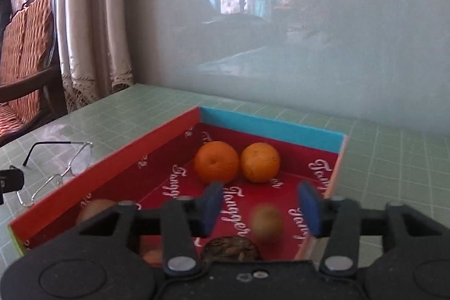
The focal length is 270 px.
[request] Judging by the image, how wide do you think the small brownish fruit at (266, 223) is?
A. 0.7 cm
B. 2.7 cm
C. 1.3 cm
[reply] B
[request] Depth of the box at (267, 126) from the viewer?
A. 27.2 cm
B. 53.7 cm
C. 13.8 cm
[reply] A
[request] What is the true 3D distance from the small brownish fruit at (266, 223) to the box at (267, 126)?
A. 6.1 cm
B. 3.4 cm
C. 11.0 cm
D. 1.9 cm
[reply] C
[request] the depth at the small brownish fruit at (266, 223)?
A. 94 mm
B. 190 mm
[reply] B
